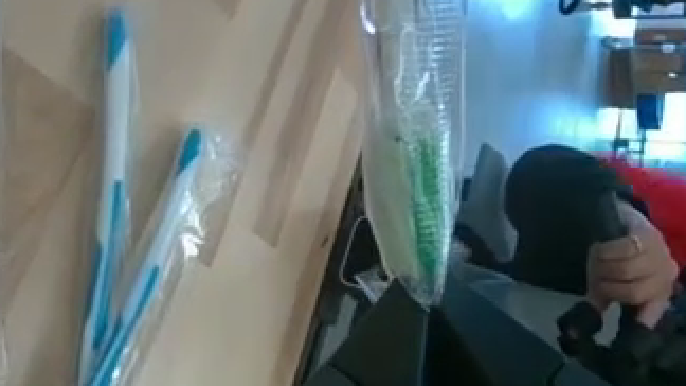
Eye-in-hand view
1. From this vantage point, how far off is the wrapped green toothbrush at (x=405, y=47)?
9.7 centimetres.
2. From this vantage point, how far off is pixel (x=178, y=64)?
27.8 centimetres.
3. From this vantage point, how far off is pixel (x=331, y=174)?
39.4 centimetres.
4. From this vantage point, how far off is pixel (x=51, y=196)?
23.1 centimetres.
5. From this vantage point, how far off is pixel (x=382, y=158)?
10.0 centimetres.
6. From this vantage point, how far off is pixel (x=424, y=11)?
9.7 centimetres.
